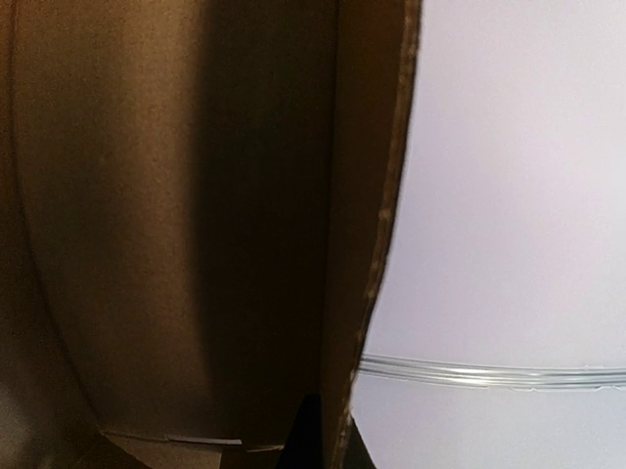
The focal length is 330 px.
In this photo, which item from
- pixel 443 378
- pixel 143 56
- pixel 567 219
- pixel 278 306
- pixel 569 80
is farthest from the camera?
pixel 443 378

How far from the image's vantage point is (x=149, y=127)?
0.363ft

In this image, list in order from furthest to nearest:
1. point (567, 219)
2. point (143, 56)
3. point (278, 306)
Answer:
point (567, 219) > point (278, 306) > point (143, 56)

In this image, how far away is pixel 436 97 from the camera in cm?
30.2

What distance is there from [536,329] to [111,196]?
49.1cm

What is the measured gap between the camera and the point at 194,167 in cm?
11.7

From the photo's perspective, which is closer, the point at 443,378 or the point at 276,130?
the point at 276,130

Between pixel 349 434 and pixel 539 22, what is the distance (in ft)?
1.285

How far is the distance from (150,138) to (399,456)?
48.1 centimetres

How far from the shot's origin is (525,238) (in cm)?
33.6

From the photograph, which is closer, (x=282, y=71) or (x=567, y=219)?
(x=282, y=71)

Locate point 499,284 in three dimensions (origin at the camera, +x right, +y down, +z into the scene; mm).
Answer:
(223, 64, 363)

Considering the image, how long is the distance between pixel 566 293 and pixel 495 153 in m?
0.223

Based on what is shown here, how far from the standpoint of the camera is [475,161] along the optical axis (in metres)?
0.317

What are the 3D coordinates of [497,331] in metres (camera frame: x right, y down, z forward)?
(0.242, 0.133, 0.388)

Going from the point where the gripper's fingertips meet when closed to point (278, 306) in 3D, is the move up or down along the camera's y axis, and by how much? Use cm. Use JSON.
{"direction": "up", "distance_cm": 2.4}

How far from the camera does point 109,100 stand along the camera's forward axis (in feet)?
0.351

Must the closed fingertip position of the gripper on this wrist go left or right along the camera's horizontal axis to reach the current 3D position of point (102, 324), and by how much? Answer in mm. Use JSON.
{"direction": "left", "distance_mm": 110}

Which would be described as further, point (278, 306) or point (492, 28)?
point (492, 28)

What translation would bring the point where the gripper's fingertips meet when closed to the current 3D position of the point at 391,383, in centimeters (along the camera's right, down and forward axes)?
(10.4, 16.1, 34.1)

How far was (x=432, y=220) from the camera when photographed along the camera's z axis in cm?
35.0

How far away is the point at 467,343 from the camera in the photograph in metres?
0.402

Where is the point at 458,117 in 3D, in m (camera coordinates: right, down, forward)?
(0.144, -0.117, 0.305)

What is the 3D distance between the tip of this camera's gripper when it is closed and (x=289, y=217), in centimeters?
7.0

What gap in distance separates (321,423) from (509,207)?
0.337 m

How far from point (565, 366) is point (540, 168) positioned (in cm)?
33.2

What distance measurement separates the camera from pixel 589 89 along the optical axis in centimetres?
25.7
